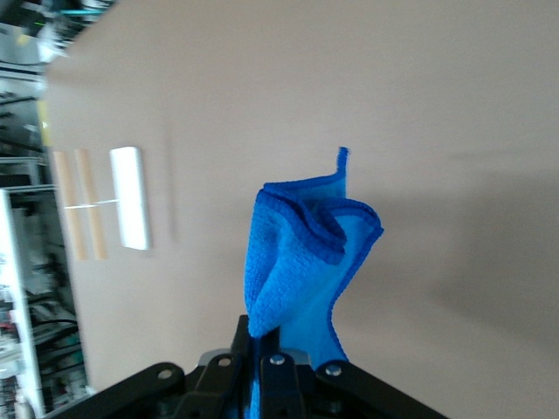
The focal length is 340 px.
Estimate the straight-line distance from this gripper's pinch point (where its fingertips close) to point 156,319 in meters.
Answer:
0.708

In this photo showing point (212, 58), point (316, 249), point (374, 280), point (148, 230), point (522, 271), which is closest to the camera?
point (316, 249)

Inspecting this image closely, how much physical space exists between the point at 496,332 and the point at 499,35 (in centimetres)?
28.6

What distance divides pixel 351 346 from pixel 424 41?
376mm

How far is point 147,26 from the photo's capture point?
2.132 ft

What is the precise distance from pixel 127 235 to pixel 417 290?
26.62 inches

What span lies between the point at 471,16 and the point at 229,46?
0.338 m

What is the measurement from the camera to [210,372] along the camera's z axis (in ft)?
0.365

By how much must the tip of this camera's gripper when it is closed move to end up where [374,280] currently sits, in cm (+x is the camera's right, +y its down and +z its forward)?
(12.5, 2.7, 25.4)

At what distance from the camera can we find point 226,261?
59.4cm

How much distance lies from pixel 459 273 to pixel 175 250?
1.744ft

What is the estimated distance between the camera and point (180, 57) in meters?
0.599

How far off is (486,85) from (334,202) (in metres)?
0.264

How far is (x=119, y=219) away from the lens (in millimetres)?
826

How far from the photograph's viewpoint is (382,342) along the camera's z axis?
1.389 ft

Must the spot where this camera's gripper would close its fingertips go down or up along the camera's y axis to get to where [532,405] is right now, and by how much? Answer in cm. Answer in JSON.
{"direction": "down", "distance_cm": 13.1}

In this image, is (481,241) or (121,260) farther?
(121,260)

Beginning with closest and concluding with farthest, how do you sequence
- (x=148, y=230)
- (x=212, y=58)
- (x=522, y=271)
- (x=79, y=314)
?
(x=522, y=271)
(x=212, y=58)
(x=148, y=230)
(x=79, y=314)

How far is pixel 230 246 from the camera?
1.910 feet

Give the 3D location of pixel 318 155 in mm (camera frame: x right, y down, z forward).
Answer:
(48, -72, 444)

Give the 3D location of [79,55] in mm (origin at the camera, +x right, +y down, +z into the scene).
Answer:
(-517, -398, 857)

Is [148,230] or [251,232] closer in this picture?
[251,232]

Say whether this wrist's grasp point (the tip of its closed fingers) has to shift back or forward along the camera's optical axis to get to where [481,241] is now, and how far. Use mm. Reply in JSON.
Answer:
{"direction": "forward", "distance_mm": 173}

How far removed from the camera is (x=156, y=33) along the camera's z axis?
0.634 metres

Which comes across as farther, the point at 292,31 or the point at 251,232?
the point at 292,31

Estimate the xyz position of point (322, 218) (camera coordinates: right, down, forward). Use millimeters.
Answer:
(17, 3, 144)

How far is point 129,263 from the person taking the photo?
0.834 m
